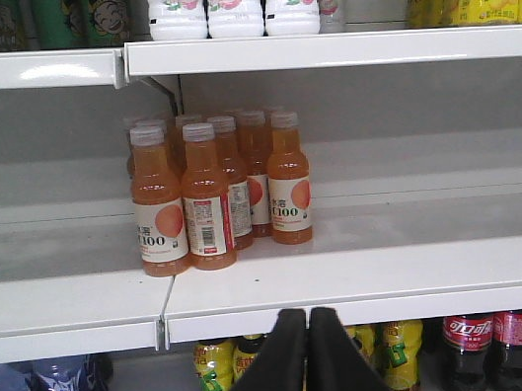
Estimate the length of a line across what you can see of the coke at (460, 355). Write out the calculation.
Physical size ≈ 6.6 cm
Edge pixels: (444, 355), (485, 357)
Apparent size = √((485 − 444)² + (357 − 355)²) = 41 px
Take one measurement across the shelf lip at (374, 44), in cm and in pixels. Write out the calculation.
Physical size ≈ 3.0 cm
Edge pixels: (374, 32), (375, 63)
Apparent size = √((375 − 374)² + (63 − 32)²) = 31 px
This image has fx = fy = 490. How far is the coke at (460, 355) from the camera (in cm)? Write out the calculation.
Depth = focal length × physical size / apparent size = 490 × 6.6 / 41 = 78.9 cm
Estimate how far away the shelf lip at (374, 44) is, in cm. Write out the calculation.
Depth = focal length × physical size / apparent size = 490 × 3.0 / 31 = 47.4 cm
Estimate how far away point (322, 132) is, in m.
0.877
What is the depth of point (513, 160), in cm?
93.0
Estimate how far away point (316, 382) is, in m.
0.092
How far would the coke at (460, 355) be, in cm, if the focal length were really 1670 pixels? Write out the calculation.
Depth = focal length × physical size / apparent size = 1670 × 6.6 / 41 = 268.8 cm
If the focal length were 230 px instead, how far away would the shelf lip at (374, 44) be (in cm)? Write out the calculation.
Depth = focal length × physical size / apparent size = 230 × 3.0 / 31 = 22.3 cm
